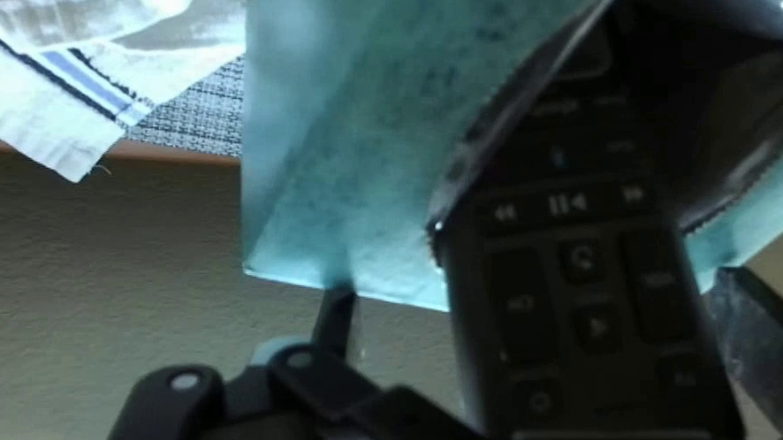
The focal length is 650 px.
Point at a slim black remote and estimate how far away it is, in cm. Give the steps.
Pixel: (588, 359)
Opposite edges: (453, 318), (680, 242)
Size in the image = √((680 - 453)² + (318 - 242)²) = 239 px
Physical size ≈ 4.2 cm
Depth = focal length × physical size / size in the image = 650 × 4.2 / 239 = 11.4 cm
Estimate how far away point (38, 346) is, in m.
0.287
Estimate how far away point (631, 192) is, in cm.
11.8
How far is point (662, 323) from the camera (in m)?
0.109
